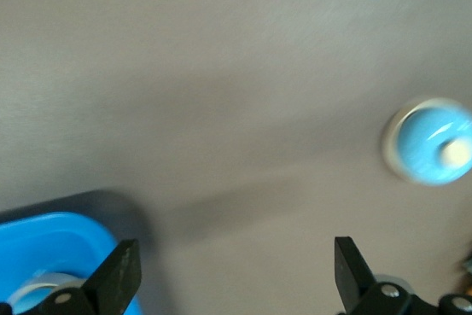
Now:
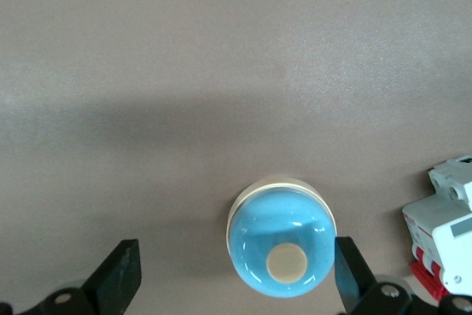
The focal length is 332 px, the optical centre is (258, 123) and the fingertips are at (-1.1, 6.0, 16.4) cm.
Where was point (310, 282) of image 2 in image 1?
[470, 164]
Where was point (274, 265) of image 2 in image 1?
[449, 156]
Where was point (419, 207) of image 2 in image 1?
out of view
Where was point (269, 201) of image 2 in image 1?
[429, 117]
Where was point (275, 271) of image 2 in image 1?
[451, 160]
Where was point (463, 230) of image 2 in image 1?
out of view
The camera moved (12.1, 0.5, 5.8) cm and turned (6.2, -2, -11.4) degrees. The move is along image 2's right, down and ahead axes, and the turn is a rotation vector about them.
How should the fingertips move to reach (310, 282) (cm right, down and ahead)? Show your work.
Match in image 1: (470, 164)
Lens distortion: small
Corrected for the turn = (470, 164) rotated by (-6.2, 2, 11.4) degrees = (476, 247)
Parallax in x = 476 - 310 = 166 px
Pixels from centre = 476 - 258 = 218 px
Depth = (focal length * move right - pixels from centre * move ahead) / parallax = (332 * 12.1 - 218 * 5.8) / 166 = (4017.2 - 1264.4) / 166 = 2752.8 / 166 = 16.6 cm
Right of the camera = (x - centre x) * depth / focal length = (310 - 258) * 16.6 / 332 = 2.6 cm
Down from the camera = (y - centre y) * depth / focal length = (282 - 123) * 16.6 / 332 = 8.0 cm
From the fingertips = (right, down, depth) - fingertips = (2.6, 8.0, 16.6) - (-1.1, 6.0, 16.4) = (3.7, 2.0, 0.2) cm
Is that point where the fingertips would close? no
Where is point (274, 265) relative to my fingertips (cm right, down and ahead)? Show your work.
Match in image 1: (449, 156)
Lens distortion: small
Corrected for the turn = (449, 156) rotated by (-6.2, 2, 11.4) degrees = (455, 234)
Parallax in x = 455 - 274 = 181 px
Pixels from centre = 455 - 258 = 197 px
Depth = (focal length * move right - pixels from centre * move ahead) / parallax = (332 * 12.1 - 197 * 5.8) / 181 = (4017.2 - 1142.6) / 181 = 2874.6 / 181 = 15.9 cm
Right of the camera = (x - centre x) * depth / focal length = (274 - 258) * 15.9 / 332 = 0.8 cm
Down from the camera = (y - centre y) * depth / focal length = (265 - 123) * 15.9 / 332 = 6.8 cm
From the fingertips = (right, down, depth) - fingertips = (0.8, 6.8, 15.9) - (-1.1, 6.0, 16.4) = (1.9, 0.8, -0.5) cm
Is that point where the fingertips would close? yes
